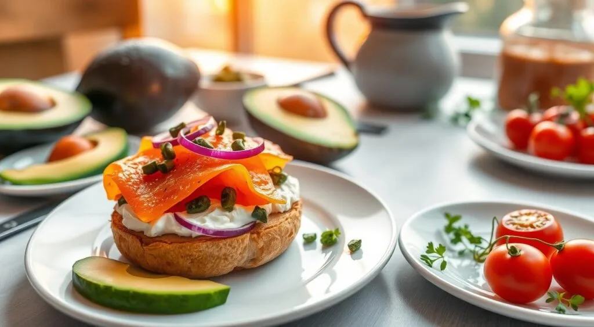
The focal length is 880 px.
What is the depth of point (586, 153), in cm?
69.2
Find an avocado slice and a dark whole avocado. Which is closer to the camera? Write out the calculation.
Avocado slice: pixel (144, 287), depth ≈ 45.9 cm
Dark whole avocado: pixel (138, 83), depth ≈ 75.9 cm
Compare the depths: 45.9 < 75.9
Closer: avocado slice
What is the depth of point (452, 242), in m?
0.549
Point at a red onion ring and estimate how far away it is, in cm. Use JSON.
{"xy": [218, 152], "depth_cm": 51.5}
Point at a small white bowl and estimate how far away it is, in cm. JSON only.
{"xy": [225, 97], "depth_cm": 80.5}
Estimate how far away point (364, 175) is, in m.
0.708
